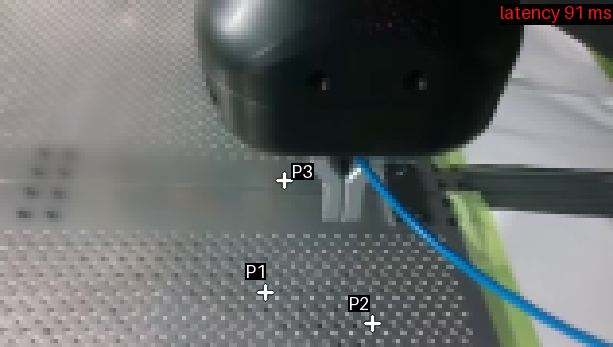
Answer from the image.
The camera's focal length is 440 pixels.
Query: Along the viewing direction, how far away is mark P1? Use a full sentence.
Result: Measured from the camera, mark P1 is 0.502 m away.
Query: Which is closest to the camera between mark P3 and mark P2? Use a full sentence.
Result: Of mark P3 and mark P2, the shallower in depth is mark P2.
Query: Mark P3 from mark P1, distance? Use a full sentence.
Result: As the crow flies, mark P3 to mark P1 is 0.159 m.
